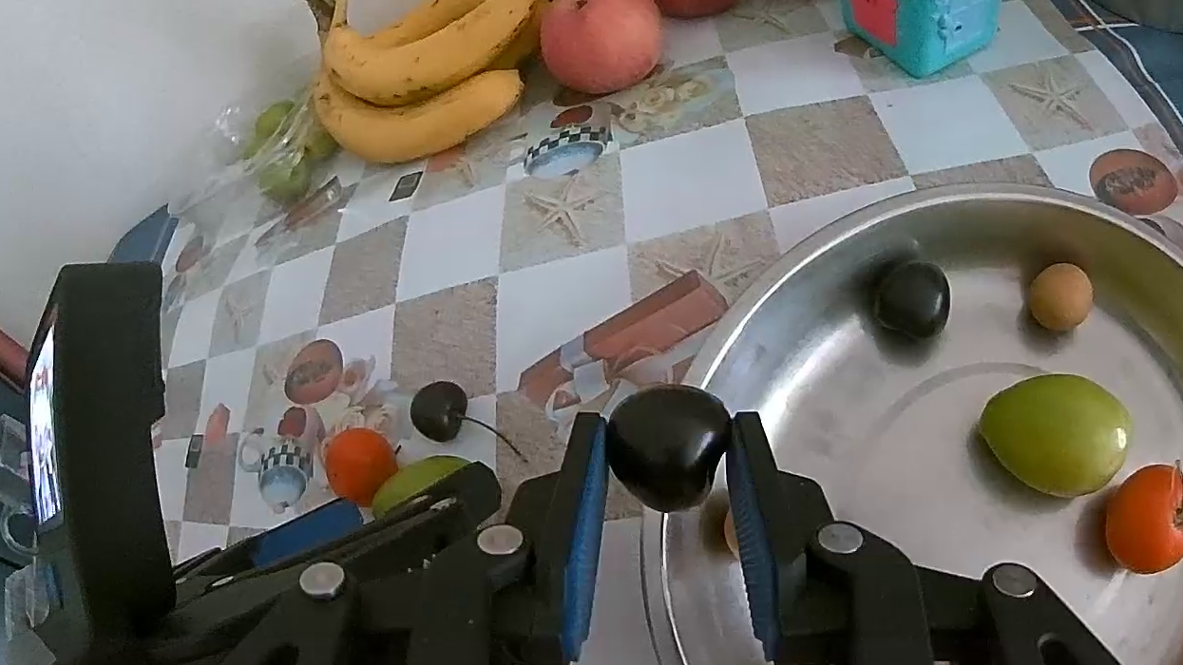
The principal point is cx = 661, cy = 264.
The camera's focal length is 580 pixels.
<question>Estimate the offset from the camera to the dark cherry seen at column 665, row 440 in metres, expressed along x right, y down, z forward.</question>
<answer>(0.001, 0.030, 0.109)</answer>
